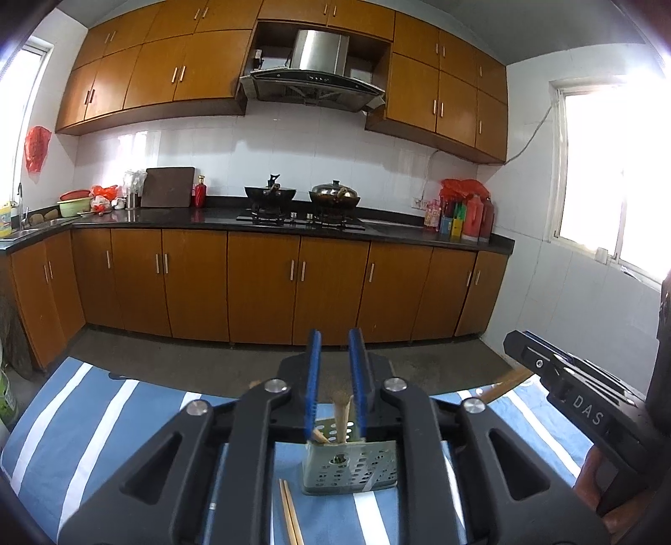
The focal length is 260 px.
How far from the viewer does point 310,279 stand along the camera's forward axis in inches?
54.55

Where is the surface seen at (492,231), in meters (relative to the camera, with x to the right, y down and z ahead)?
(1.303, -0.349, 1.821)

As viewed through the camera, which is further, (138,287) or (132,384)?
(138,287)

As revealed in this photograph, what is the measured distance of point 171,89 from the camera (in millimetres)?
1013

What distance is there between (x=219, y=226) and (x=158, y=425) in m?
1.078

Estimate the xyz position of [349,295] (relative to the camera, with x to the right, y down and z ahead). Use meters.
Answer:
(0.084, 0.124, 1.468)

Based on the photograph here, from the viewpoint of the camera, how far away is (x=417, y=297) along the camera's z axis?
5.159 ft

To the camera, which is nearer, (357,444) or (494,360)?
(357,444)

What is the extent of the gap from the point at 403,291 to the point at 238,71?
1674mm

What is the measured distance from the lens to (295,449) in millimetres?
306

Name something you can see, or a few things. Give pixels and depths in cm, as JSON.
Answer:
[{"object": "perforated grey utensil holder", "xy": [350, 467], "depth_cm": 21.2}]

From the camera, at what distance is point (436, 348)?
5.676 feet

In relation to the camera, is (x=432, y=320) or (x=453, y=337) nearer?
(x=432, y=320)

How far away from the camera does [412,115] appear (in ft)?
4.506

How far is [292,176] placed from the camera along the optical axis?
5.603ft

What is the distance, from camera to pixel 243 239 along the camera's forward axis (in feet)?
4.062

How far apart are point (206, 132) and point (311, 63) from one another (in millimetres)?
868

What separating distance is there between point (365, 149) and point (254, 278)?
4.032 feet
